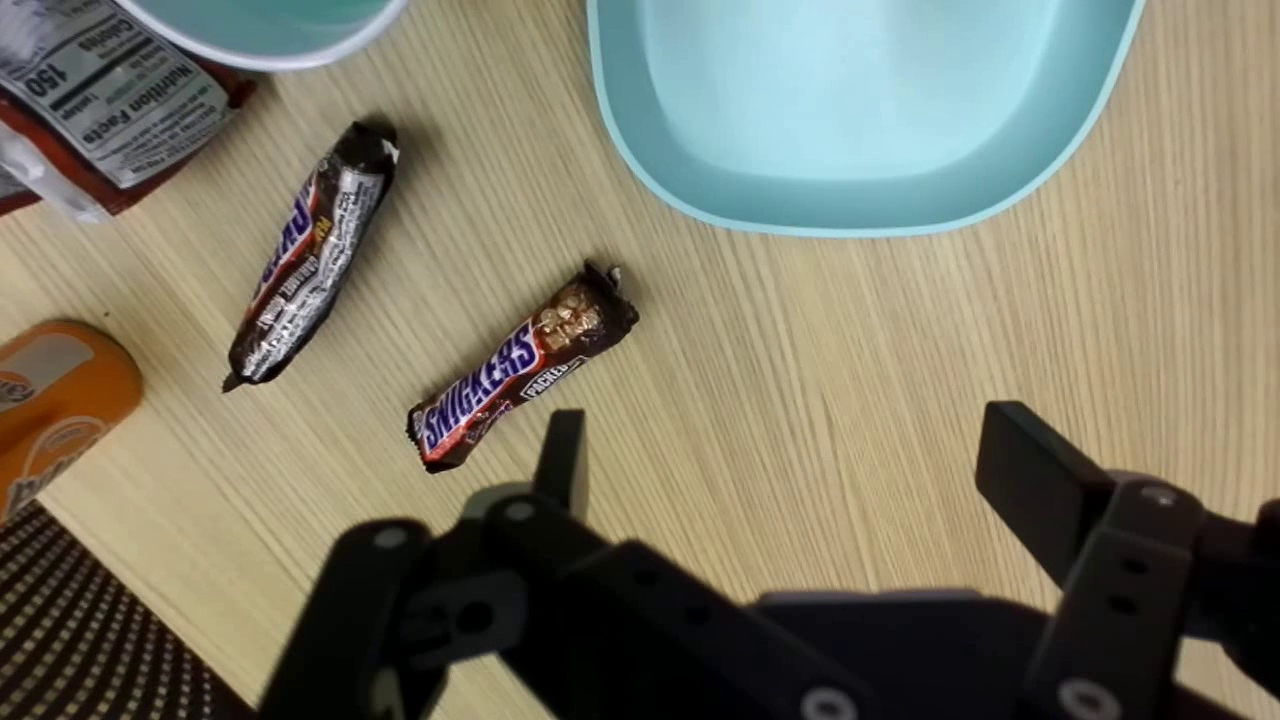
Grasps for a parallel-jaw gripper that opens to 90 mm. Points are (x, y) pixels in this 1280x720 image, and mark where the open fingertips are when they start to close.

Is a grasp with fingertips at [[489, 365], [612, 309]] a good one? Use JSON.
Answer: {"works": false, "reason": "too_narrow"}

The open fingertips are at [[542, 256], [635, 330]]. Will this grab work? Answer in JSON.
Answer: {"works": false, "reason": "off_balance"}

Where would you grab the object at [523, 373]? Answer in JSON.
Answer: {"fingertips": [[477, 324], [558, 399]]}

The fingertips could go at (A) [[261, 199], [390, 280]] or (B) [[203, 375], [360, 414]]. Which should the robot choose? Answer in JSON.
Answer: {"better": "A", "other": "off_balance"}

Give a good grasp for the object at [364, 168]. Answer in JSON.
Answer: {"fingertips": [[257, 228], [378, 292]]}

